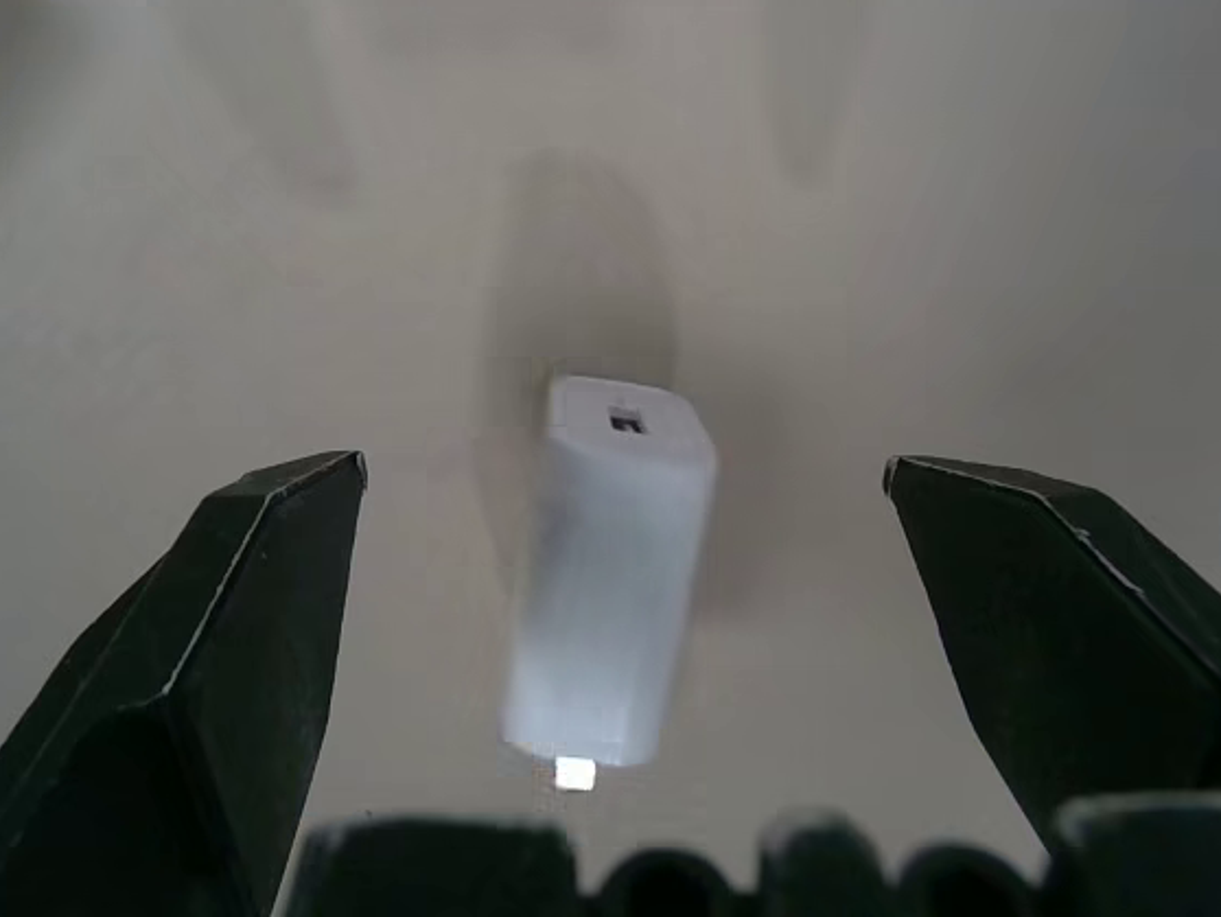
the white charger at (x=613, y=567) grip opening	2.3 cm
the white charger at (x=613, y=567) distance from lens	11.7 cm
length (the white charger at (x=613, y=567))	5.5 cm
